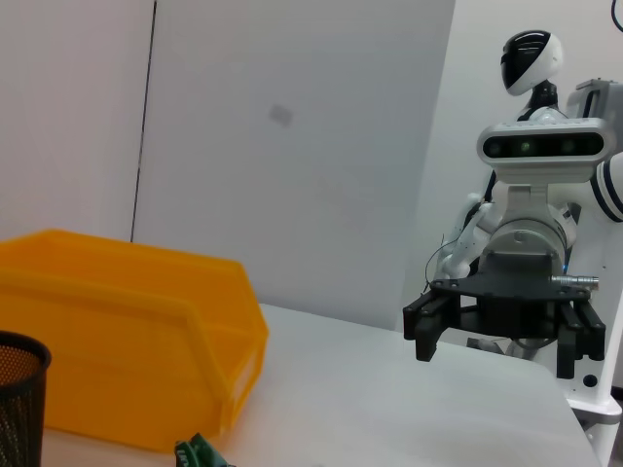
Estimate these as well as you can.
What depth would a depth sensor at the camera report for the spot at [561, 60]? Answer: 75.4 inches
How much more remote from the camera is the spot at [416, 273] than the yellow trash can at [128, 332]? Answer: 81.1 inches
Report the depth value at the spot at [455, 62]. Answer: 91.5 inches
How far into the scene is the spot at [210, 128], counting from the camera? Answer: 32.8 inches
Which lies at the greater depth: the spot at [226, 341] or the spot at [312, 75]? Answer: the spot at [312, 75]
How far off is the spot at [376, 304] from whoever took this picture? Answer: 32.5 inches
